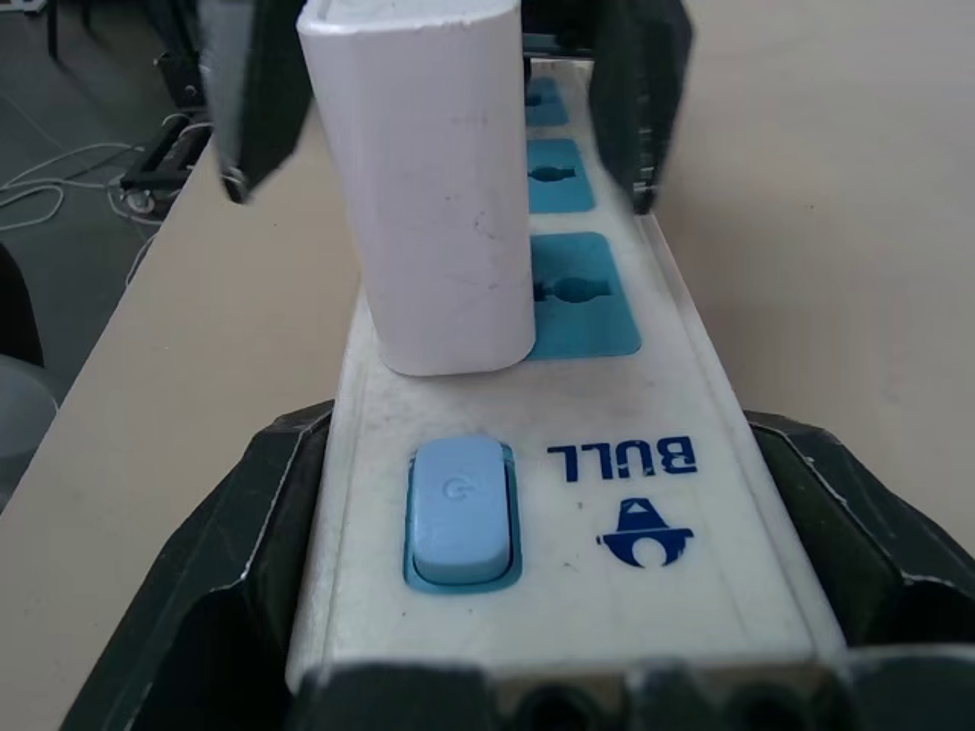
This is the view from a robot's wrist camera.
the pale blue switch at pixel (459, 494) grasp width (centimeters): 1.1
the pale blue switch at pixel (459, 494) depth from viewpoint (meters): 0.069
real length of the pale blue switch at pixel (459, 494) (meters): 0.017
